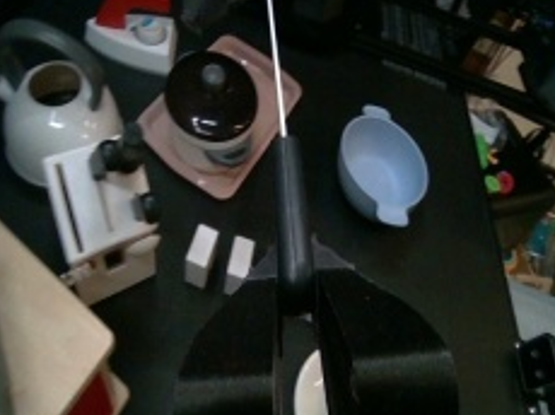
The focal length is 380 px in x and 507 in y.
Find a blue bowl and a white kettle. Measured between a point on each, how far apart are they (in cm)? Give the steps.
Blue bowl: pixel (382, 162), depth ≈ 51.9 cm
White kettle: pixel (37, 97), depth ≈ 41.2 cm
Gap across the image ≈ 40.8 cm
Depth gap = 51.9 - 41.2 = 10.7 cm
Distance = sqrt(gap across the image^2 + depth gap^2) = sqrt(40.8^2 + 10.7^2) = 42.2 cm
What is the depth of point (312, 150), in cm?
52.1
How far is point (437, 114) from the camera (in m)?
0.62
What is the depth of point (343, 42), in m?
0.65
